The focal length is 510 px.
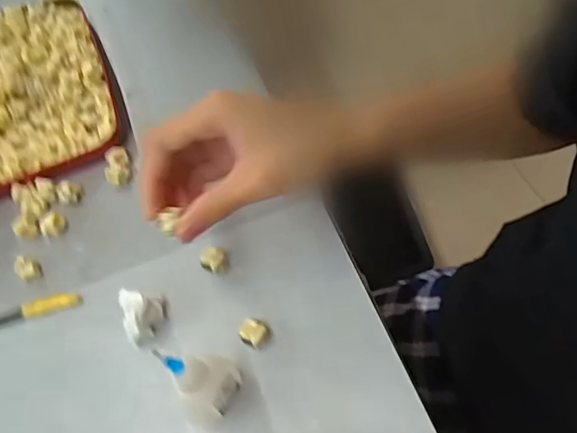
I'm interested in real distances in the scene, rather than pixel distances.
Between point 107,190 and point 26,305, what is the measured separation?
3.84 inches

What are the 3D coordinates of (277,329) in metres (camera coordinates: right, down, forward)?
(-0.006, 0.073, 0.337)

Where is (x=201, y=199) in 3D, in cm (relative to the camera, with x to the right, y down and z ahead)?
(-4.7, -0.9, 29.8)

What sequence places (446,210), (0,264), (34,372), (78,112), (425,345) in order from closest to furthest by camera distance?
(34,372)
(0,264)
(78,112)
(425,345)
(446,210)

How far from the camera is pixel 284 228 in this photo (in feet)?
1.189

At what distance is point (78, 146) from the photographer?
16.42 inches

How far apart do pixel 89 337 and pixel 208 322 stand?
78mm

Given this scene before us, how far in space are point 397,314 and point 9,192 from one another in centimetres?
36.3

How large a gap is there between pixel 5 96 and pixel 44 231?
12.7cm

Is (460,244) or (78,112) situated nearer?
(78,112)

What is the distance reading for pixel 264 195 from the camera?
0.300 m

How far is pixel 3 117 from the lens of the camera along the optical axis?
0.432m

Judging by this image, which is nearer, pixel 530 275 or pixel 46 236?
pixel 46 236

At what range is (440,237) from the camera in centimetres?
93.2

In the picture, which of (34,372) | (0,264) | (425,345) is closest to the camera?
(34,372)

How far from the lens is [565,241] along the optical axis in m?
0.526

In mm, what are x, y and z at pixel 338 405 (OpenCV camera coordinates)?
(31, 114, 309)

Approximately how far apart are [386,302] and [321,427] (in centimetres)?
26.9

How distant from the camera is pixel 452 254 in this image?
2.963 feet

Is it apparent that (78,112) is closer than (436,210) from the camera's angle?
Yes

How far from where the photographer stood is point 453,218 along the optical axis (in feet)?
2.722

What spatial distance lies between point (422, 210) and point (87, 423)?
0.739 metres

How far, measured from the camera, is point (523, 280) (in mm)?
537
